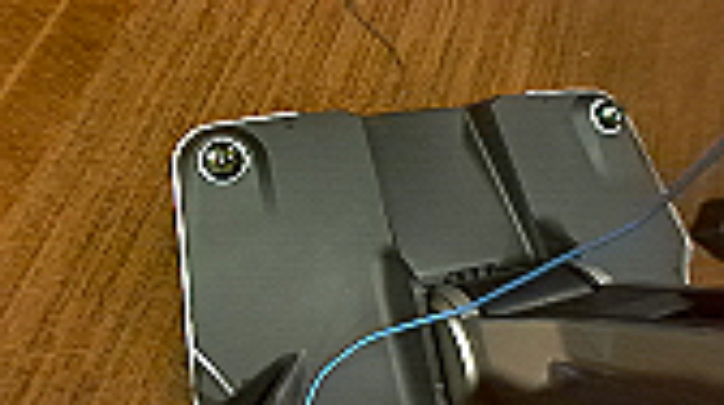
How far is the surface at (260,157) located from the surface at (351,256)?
15.3 cm.
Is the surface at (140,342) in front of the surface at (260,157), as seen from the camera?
No.
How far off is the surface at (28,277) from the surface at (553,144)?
81.1 cm.
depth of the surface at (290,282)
41.2 cm.
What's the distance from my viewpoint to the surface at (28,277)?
60.2 cm.
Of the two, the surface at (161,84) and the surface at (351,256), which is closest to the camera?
The surface at (351,256).
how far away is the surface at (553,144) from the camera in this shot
54.9 cm.
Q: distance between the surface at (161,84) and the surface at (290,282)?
51.5 cm.
